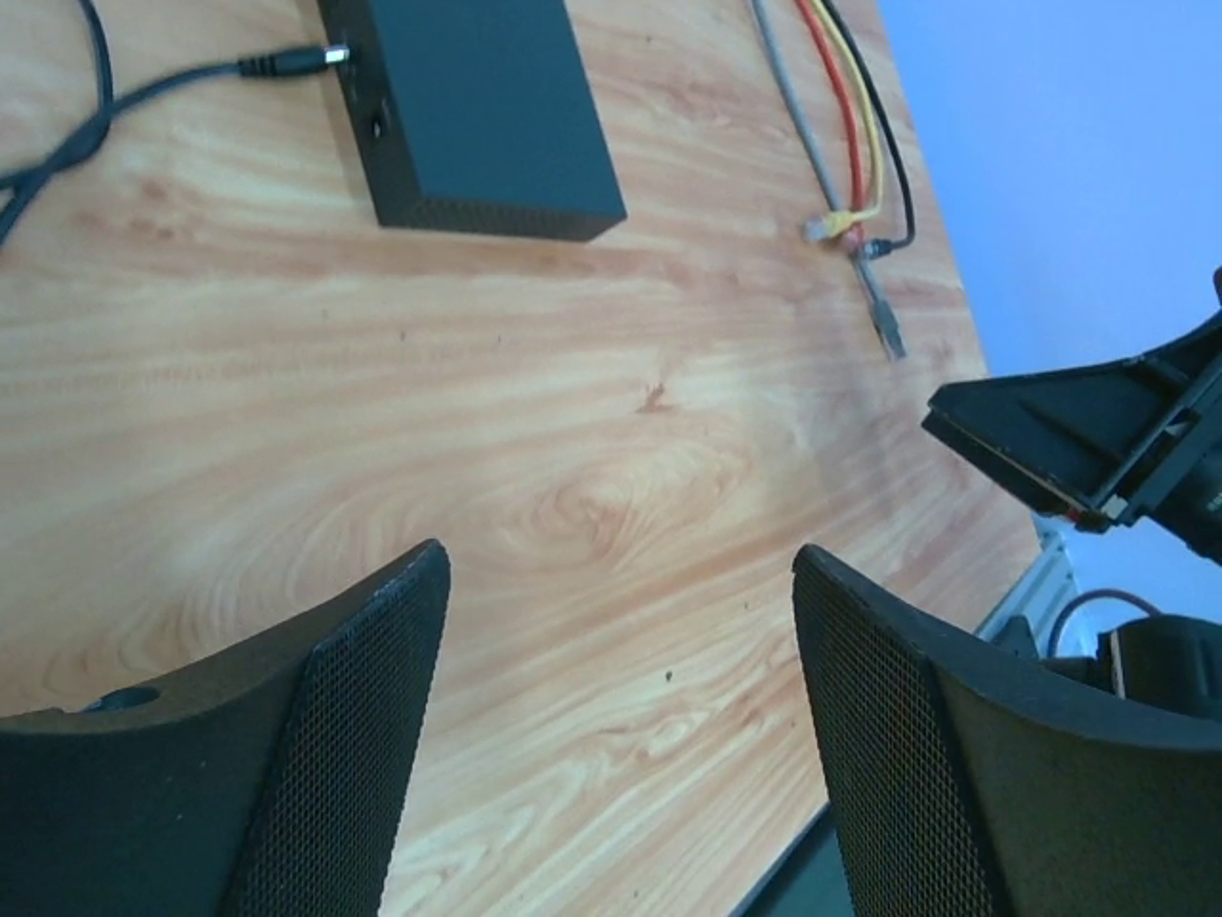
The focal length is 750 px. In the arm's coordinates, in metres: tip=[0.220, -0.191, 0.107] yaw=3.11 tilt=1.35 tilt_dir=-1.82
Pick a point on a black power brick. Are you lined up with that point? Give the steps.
Black power brick: at (468, 100)
Going straight down, the gripper lands at: (391, 627)
Offset right in the image ≈ -0.014 m, ignoring height (the point only appears right of the landing spot because of the viewpoint)
Offset up in the image ≈ 0.167 m
Image right, in the arm's axes = (cos(yaw), sin(yaw)) = (cos(3.11), sin(3.11)) = (-1.000, 0.032)
Image up, in the arm's axes = (-sin(yaw), cos(yaw)) = (-0.032, -1.000)
Move = offset right · image right + offset up · image up = -0.014 · (-1.000, 0.032) + 0.167 · (-0.032, -1.000) = (0.009, -0.167) m
Target = tip + move = (0.220, -0.191) + (0.009, -0.167) = (0.229, -0.358) m
Length of the move = √(0.009² + (-0.167)²) = 0.167 m
Lined up (within 0.02 m)? 0.167 ≥ 0.02, so no
